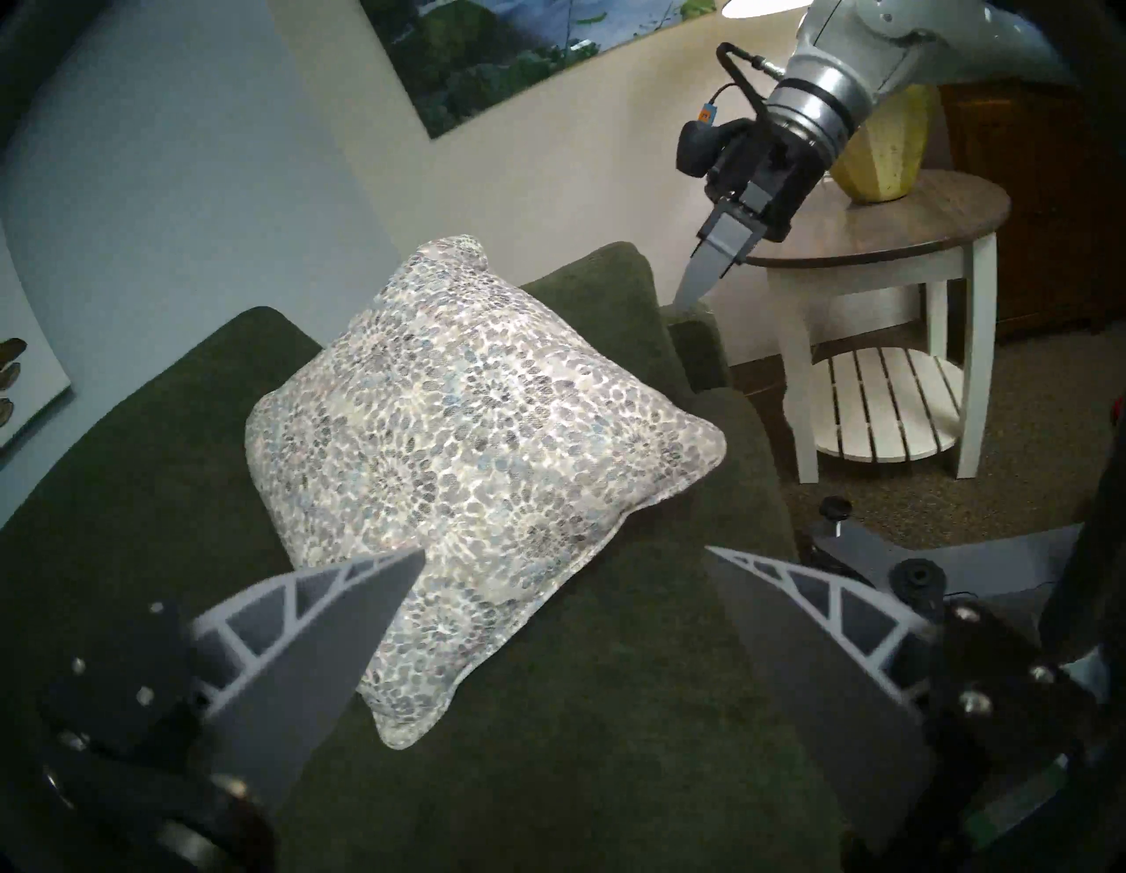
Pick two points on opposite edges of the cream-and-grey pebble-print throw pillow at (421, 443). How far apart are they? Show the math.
Actual size: about 34.0 cm
Edges: (330, 344), (556, 592)
Size in the image = sqrt((556 - 330)^2 + (592 - 344)^2) = 336 px
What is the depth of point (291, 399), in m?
0.42
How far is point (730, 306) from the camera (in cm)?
150.0
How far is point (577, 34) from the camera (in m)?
1.06
